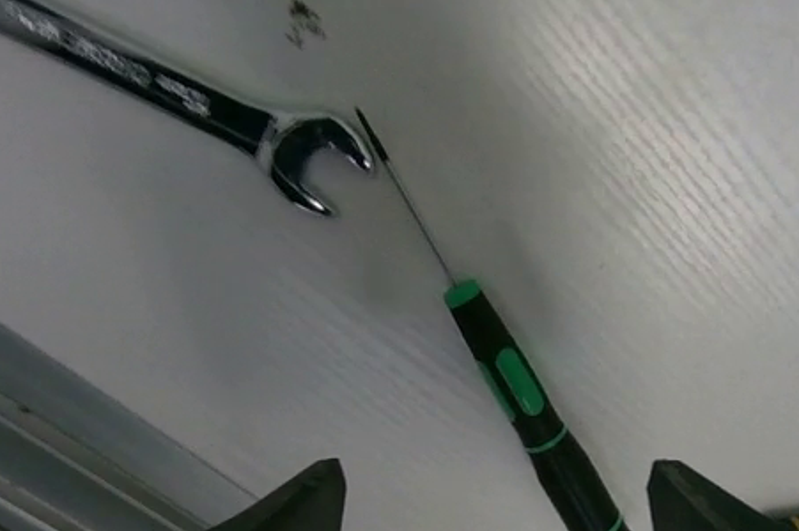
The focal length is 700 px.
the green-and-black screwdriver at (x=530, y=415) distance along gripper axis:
0.035 metres
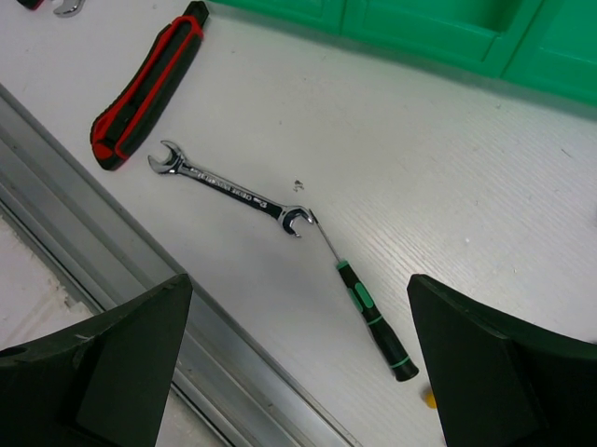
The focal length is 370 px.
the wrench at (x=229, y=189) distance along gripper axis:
0.141 metres
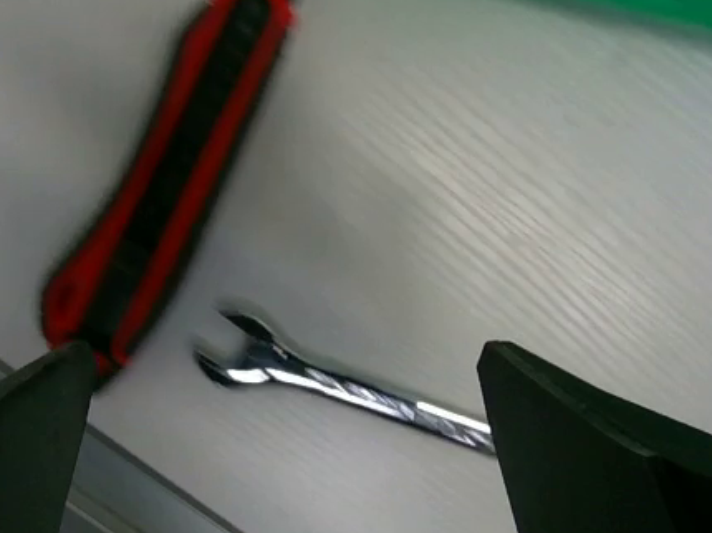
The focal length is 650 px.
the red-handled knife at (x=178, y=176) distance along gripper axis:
0.070 metres
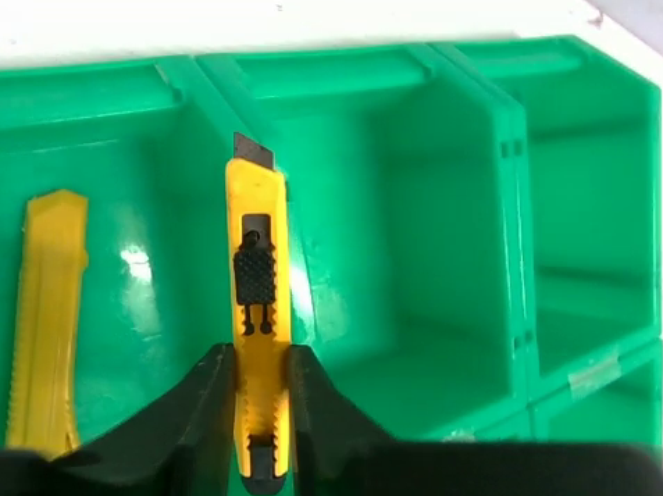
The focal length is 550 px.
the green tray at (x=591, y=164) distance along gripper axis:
0.172 metres
